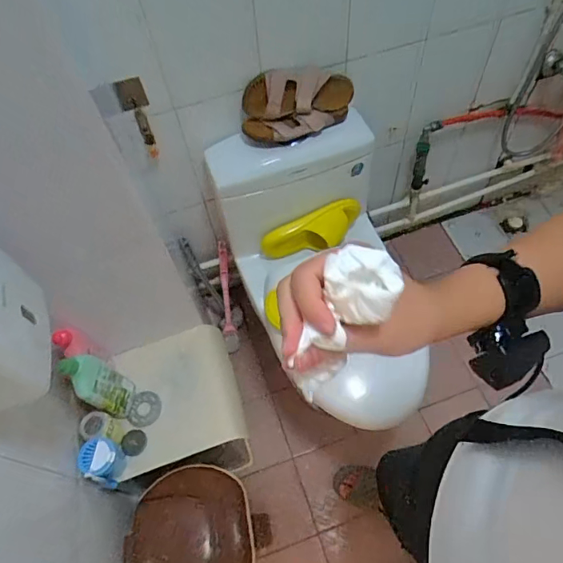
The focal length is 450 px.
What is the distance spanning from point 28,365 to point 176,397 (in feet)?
1.792

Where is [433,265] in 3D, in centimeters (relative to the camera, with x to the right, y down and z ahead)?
(52.5, -5.4, 153.6)

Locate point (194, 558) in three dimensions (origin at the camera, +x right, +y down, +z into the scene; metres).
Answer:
(-0.182, 0.582, 0.942)

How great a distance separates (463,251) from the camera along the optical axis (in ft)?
5.267

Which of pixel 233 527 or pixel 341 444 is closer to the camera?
pixel 233 527

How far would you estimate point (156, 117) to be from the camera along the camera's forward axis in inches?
36.63

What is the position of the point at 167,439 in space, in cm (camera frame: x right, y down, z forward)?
(-26.0, 36.1, 102.4)

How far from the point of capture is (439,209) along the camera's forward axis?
5.065 feet

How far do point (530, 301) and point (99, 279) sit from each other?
35.22 inches

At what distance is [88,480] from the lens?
2.836ft

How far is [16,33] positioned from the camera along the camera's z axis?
2.499 ft

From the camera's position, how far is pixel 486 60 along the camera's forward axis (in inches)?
48.36

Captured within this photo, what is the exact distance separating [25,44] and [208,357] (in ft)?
2.409

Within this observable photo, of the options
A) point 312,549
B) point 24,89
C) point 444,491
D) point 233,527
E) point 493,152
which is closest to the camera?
point 444,491

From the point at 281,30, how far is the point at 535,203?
1.046 metres

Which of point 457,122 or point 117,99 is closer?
point 117,99

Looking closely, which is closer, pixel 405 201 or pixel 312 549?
pixel 312 549

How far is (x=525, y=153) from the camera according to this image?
4.689 ft

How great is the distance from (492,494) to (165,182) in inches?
35.89

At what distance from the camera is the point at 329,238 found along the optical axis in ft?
3.692

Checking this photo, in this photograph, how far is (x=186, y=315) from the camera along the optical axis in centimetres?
109.6

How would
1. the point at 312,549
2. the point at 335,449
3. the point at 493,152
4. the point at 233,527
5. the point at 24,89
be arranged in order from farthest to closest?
the point at 493,152 → the point at 335,449 → the point at 312,549 → the point at 233,527 → the point at 24,89

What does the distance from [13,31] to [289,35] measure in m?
0.650
